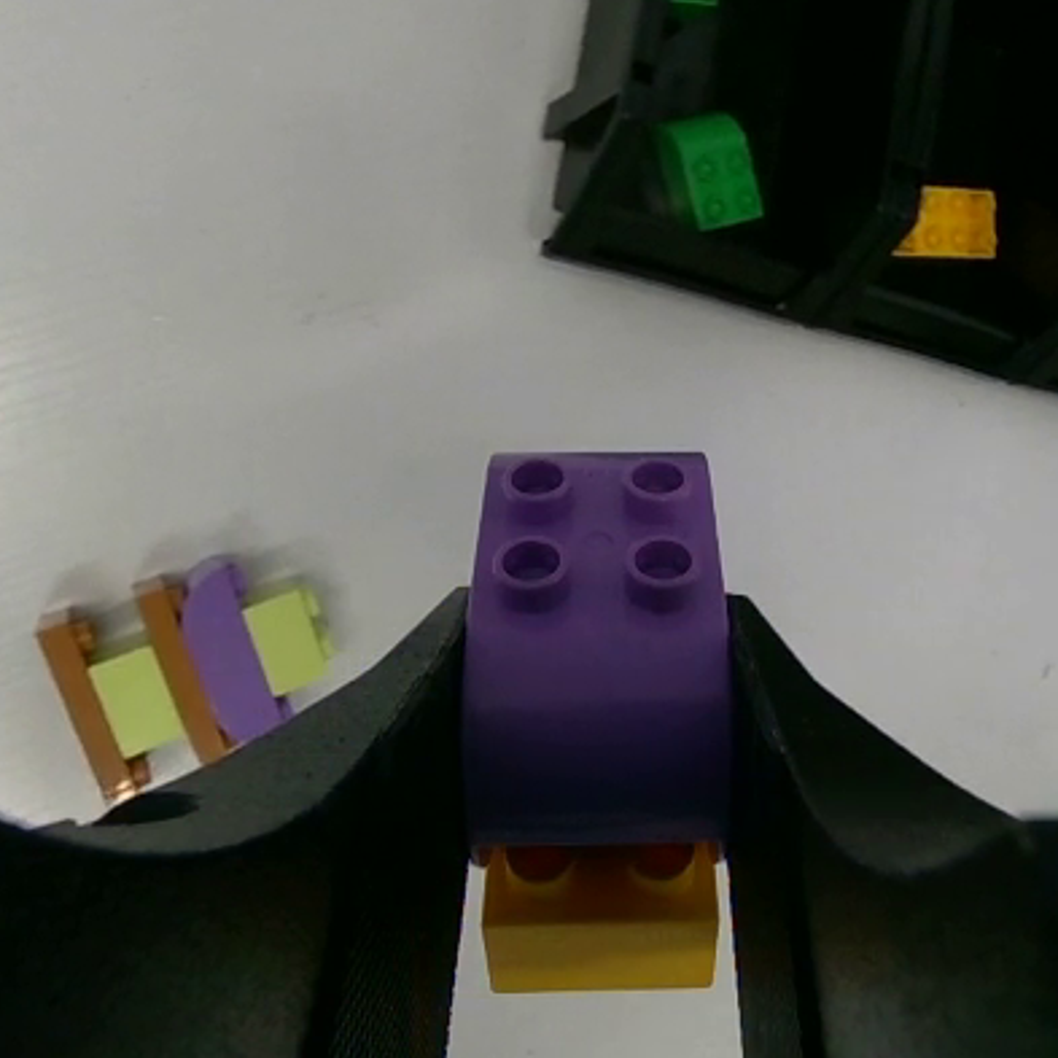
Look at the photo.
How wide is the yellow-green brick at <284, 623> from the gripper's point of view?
0.023 m
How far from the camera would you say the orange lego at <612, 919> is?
0.135 m
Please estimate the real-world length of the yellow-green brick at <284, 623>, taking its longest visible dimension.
0.032 m
